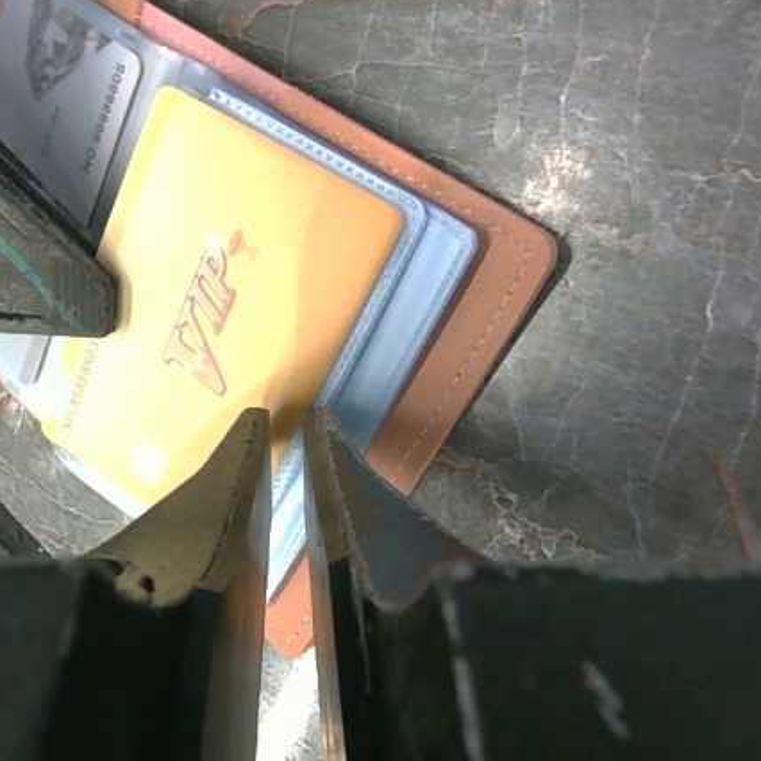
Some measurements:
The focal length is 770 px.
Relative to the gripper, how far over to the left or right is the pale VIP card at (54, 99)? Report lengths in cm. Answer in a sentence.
I need to move sideways to line up with the pale VIP card at (54, 99), and the move is 5.7 centimetres to the left.

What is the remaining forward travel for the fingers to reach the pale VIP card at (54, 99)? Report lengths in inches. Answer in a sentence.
Only counting the approach direction, the pale VIP card at (54, 99) is forward of the fingertip plane by 3.2 inches.

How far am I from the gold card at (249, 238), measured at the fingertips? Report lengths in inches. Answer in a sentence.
The Euclidean distance from the gripper fingertips to the gold card at (249, 238) is 1.4 inches.

